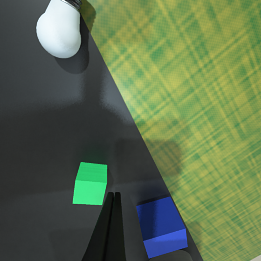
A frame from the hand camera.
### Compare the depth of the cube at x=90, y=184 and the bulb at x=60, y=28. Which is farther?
The cube, by depth.

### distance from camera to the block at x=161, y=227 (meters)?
About 0.133 meters.

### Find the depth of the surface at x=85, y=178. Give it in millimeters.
Estimated at 112 millimeters.

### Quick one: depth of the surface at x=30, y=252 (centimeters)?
The camera is 16.4 centimeters from the surface at x=30, y=252.

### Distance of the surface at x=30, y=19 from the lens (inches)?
Somewhere near 3.5 inches.

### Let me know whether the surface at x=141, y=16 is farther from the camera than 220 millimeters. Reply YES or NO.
NO

